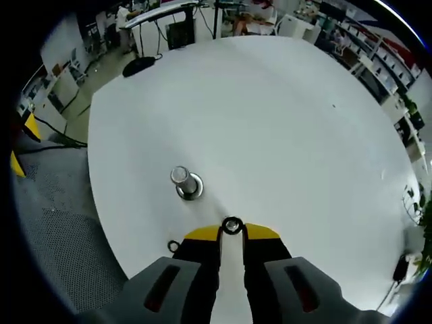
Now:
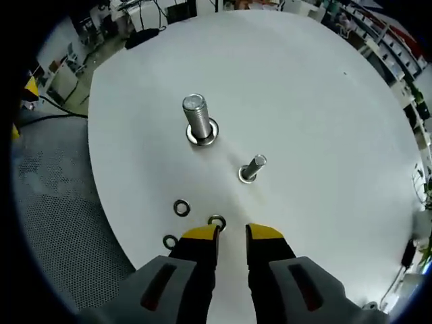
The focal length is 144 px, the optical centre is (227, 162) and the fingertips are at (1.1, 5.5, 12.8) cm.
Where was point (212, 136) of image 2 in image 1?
[198, 192]
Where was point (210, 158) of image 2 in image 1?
[197, 210]
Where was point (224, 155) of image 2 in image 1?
[211, 207]
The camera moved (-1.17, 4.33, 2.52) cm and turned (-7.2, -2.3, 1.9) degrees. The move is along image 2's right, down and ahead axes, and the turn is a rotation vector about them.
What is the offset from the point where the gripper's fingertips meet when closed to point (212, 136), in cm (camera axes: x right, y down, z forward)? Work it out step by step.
In image 1: (198, 192)
Lens distortion: small
With the camera's turn undone = (198, 192) rotated by (7.2, 2.3, -1.9) degrees = (205, 174)
Shift in y = 174 - 136 = 38 px
Pixels from centre = 174 - 162 = 12 px
Depth = (focal length · move down - pixels from centre · move ahead) / shift = (144 · 4.33 - 12 · 2.52) / 38 = (623.52 - 30.24) / 38 = 593.28 / 38 = 15.6 cm
Right of the camera = (x - centre x) · depth / focal length = (212 - 227) · 15.6 / 144 = -1.6 cm
Down from the camera = (y - centre y) · depth / focal length = (136 - 162) · 15.6 / 144 = -2.8 cm
From the fingertips = (right, down, depth) - fingertips = (-1.6, -2.8, 15.6) - (1.1, 5.5, 12.8) = (-2.7, -8.3, 2.8) cm
Between the fingers? no
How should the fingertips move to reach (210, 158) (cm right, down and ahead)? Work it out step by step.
In image 1: (197, 210)
Lens distortion: too large to triangulate
Depth ≈ 16.0 cm
Right of the camera = (x - centre x) · depth / focal length = (210 - 227) · 16.0 / 144 = -1.9 cm
Down from the camera = (y - centre y) · depth / focal length = (158 - 162) · 16.0 / 144 = -0.4 cm
From the fingertips = (right, down, depth) - fingertips = (-1.9, -0.4, 16.0) - (1.1, 5.5, 12.8) = (-3.0, -5.9, 3.2) cm
Between the fingers? no
